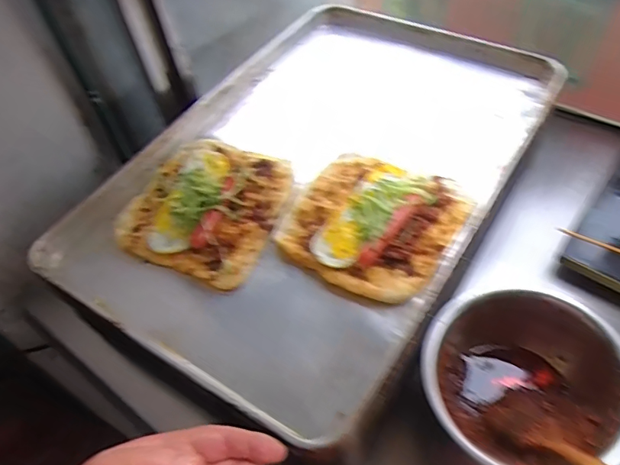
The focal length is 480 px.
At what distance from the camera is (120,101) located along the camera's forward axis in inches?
27.47

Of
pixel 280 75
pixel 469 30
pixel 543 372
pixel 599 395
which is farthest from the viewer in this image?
pixel 469 30

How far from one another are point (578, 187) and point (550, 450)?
425 millimetres

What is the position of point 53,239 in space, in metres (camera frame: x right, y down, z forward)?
(-0.285, 0.008, 0.554)

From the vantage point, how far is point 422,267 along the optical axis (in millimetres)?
486

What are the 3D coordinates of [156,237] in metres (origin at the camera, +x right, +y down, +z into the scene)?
(-0.170, 0.006, 0.546)

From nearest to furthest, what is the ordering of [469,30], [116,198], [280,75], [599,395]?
[599,395]
[116,198]
[280,75]
[469,30]

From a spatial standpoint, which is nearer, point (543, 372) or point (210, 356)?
point (210, 356)

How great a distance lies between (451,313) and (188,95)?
0.475m

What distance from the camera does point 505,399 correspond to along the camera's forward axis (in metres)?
0.500

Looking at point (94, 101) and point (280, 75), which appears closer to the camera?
point (94, 101)

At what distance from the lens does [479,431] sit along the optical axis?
48.5 cm

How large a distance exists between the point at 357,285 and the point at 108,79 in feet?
1.457

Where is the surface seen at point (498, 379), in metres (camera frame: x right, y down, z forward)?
(0.210, 0.164, 0.526)

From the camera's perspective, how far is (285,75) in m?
0.753

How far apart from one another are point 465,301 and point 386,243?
10.2 centimetres

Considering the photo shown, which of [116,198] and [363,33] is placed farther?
[363,33]

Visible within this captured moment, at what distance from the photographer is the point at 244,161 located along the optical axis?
0.631 metres

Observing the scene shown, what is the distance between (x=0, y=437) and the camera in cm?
91.5

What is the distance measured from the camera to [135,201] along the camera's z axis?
0.590 m

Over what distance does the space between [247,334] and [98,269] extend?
22.2 cm

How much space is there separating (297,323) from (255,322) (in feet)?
0.142

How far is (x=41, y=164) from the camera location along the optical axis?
68.7 centimetres
